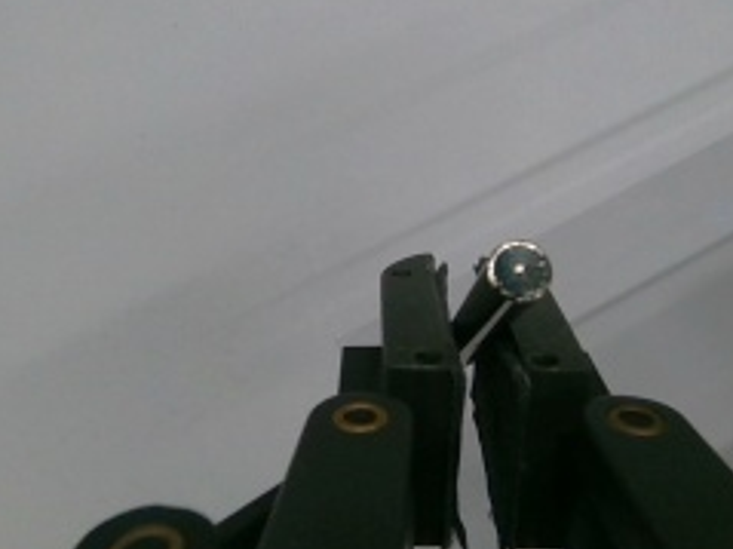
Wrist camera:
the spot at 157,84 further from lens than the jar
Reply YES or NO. This photo doesn't show any jar.
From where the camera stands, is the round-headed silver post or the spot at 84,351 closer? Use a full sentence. Of the spot at 84,351 and the round-headed silver post, the one nearer the lens is the round-headed silver post.
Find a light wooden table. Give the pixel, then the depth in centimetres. I can't find the light wooden table in this picture.
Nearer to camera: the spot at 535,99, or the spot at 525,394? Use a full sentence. Of the spot at 535,99 and the spot at 525,394, the camera is closer to the spot at 525,394.
